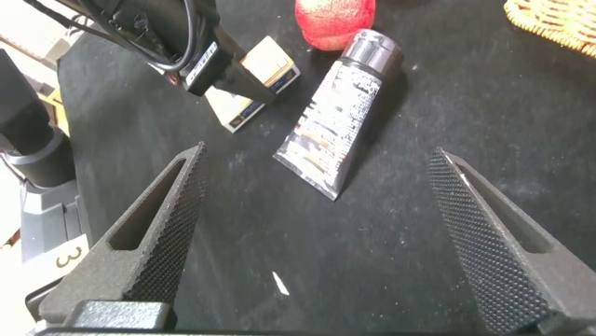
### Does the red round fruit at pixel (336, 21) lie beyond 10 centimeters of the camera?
Yes

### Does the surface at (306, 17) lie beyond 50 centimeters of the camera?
No

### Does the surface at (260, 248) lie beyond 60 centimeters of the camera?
No

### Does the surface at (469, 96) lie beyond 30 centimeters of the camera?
No

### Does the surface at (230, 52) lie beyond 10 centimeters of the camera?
Yes

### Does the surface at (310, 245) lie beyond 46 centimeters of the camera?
No

